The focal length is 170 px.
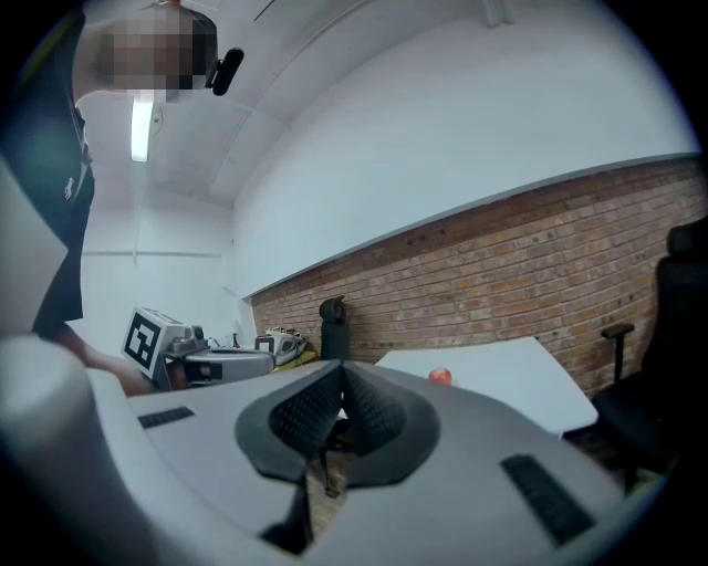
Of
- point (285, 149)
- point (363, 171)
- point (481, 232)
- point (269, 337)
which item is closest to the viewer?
point (481, 232)

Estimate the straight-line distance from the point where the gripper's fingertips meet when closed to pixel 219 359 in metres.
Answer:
0.15

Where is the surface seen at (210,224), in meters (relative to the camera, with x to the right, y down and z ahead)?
(-2.109, -0.862, 2.018)

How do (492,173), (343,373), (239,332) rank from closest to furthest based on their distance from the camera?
(343,373), (492,173), (239,332)

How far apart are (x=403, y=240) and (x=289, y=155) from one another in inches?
57.72

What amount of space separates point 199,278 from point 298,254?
5.474 ft

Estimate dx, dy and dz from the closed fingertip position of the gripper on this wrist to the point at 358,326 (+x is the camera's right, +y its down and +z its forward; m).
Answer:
(0.063, 0.256, 1.028)

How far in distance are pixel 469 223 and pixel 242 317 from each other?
262.7cm

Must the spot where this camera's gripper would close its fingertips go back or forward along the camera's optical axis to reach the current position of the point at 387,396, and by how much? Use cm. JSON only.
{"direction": "back", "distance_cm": 4.0}

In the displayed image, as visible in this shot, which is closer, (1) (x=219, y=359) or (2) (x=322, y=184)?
(1) (x=219, y=359)

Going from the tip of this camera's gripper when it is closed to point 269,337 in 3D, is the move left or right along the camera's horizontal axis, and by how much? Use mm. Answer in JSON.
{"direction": "left", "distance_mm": 577}

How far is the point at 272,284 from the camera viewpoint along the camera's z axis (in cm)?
159.8

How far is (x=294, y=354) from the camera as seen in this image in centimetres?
115.6

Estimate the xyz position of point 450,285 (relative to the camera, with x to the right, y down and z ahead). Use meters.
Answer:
(0.521, 0.019, 0.798)

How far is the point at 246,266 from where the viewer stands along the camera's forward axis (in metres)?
1.94

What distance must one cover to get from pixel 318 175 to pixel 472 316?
1397 millimetres

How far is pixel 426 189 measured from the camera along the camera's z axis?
2.385 ft

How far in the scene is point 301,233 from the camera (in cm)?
126.5

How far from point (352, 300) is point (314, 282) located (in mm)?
404

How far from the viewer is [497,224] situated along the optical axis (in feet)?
2.13

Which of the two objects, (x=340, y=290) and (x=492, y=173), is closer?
(x=492, y=173)

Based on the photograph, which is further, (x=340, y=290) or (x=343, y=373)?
(x=340, y=290)

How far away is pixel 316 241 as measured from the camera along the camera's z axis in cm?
116.2

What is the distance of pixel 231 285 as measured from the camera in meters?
2.11

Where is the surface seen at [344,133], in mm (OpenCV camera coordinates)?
(-46, -1110, 1004)

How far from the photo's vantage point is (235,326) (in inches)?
77.99

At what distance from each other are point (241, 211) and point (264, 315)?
1.55 metres
